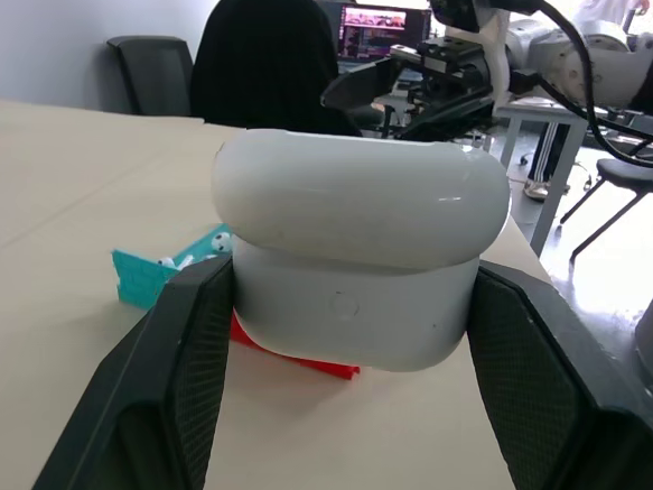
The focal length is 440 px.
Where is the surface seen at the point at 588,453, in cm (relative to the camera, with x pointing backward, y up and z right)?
(-6.1, -2.9, 3.6)

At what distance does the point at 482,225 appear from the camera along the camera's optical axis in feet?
0.253

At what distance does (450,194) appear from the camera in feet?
0.246

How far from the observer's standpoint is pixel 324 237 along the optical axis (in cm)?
8.0

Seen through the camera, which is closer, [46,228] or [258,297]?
[258,297]

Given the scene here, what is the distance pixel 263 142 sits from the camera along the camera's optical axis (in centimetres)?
8.2

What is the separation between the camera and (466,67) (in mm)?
313

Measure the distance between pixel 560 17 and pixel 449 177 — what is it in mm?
291

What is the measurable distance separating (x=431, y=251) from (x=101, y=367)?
0.185ft

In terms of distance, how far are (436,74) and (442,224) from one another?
0.286m

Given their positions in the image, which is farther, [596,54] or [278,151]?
[596,54]

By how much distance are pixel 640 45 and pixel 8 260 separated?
50.5 centimetres

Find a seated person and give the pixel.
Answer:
[268,57]

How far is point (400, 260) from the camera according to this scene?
81 mm

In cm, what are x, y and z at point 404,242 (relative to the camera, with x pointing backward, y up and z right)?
(-7.8, 0.0, 1.4)

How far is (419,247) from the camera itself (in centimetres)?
7.8

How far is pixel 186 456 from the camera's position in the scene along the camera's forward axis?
65 millimetres
